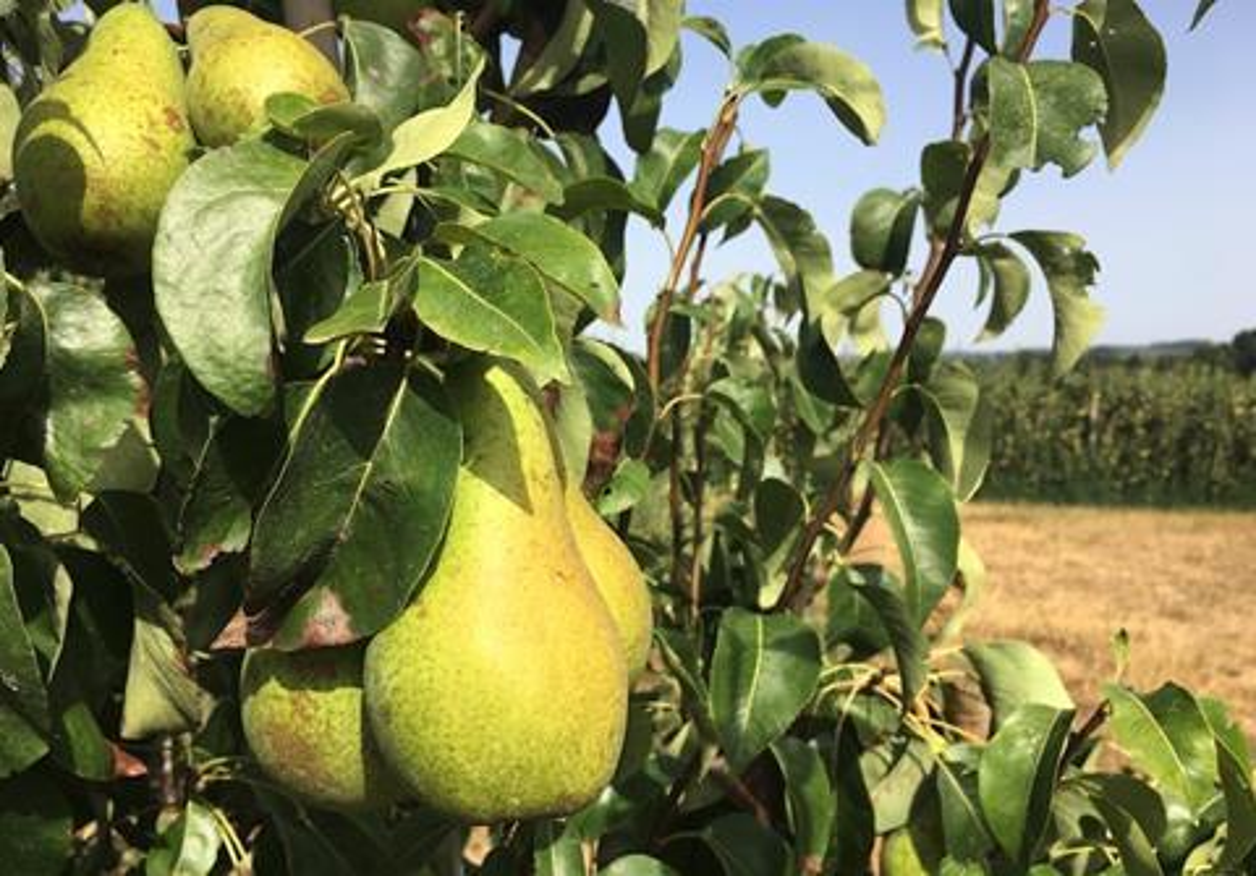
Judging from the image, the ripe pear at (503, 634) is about 11.1 cm long.
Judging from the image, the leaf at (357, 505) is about 7.4 cm long.
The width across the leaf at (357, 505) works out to 4.2 cm.
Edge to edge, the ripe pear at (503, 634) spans 5.8 cm.
